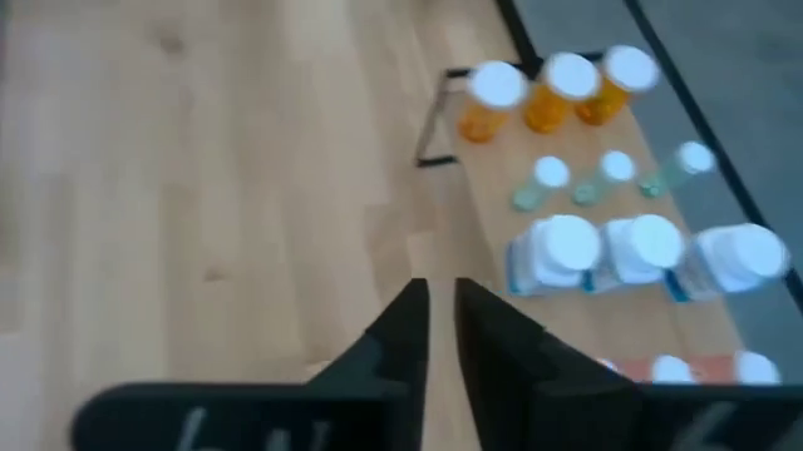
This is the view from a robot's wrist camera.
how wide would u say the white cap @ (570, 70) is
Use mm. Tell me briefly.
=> Edge to edge, the white cap @ (570, 70) spans 50 mm.
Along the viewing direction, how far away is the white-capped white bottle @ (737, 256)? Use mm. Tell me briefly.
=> Relative to the camera, the white-capped white bottle @ (737, 256) sits at a depth of 289 mm.
